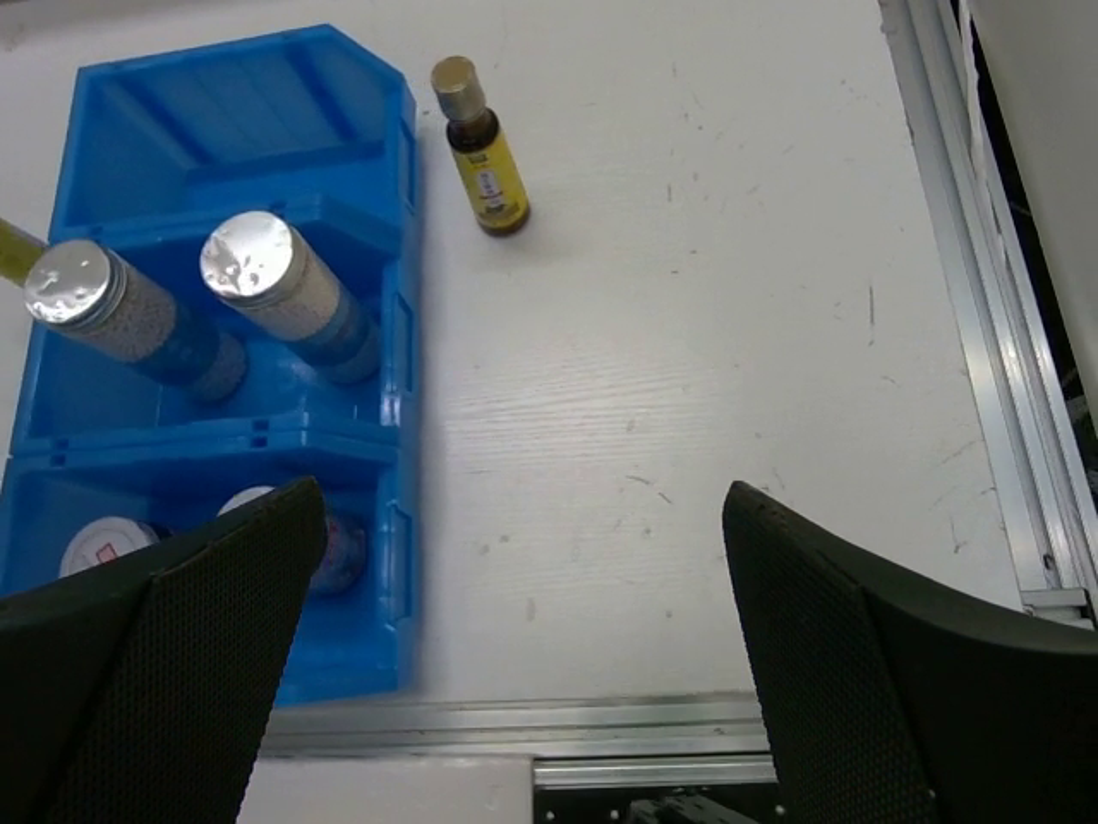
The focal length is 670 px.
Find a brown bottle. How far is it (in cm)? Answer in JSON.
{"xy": [493, 187], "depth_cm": 48.0}
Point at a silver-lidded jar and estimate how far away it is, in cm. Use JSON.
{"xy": [261, 266], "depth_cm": 37.9}
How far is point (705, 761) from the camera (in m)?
0.419
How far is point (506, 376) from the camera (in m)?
0.505
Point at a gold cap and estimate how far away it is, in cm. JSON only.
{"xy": [458, 93], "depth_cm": 40.0}
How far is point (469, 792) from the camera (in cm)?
42.4
